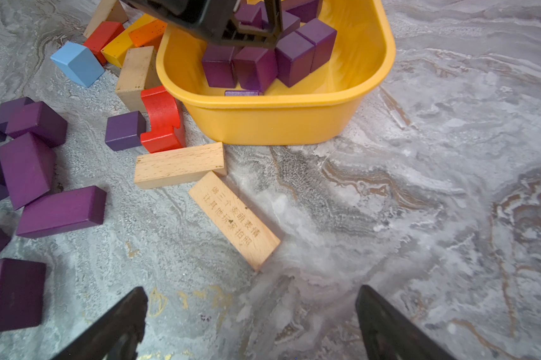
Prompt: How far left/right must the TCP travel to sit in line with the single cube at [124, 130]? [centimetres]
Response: 12 cm to the left

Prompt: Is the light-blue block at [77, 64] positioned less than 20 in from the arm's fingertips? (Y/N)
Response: Y

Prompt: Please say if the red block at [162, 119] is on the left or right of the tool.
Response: left

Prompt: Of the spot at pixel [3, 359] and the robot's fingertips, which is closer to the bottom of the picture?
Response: the spot at pixel [3, 359]

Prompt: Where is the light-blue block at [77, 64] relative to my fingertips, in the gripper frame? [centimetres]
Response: 19 cm to the left, 9 cm up, 19 cm forward

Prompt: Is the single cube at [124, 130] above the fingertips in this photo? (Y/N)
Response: Y

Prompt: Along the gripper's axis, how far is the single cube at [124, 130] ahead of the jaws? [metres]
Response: 0.13 m

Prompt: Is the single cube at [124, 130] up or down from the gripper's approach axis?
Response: up

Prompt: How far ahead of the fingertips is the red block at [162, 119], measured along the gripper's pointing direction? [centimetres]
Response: 14 cm

